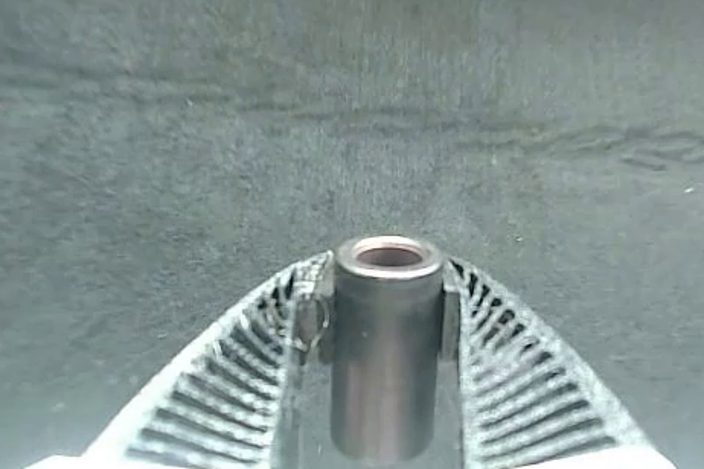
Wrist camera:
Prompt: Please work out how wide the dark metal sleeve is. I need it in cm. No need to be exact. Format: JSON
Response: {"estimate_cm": 2}

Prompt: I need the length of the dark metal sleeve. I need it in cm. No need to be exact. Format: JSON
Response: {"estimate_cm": 4}

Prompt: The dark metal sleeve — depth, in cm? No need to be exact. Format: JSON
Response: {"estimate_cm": 11}

